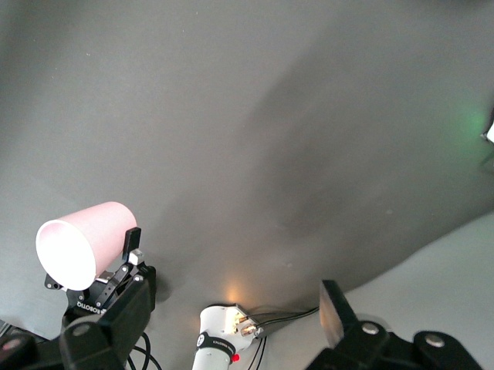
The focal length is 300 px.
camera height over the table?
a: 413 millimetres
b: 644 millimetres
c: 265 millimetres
b
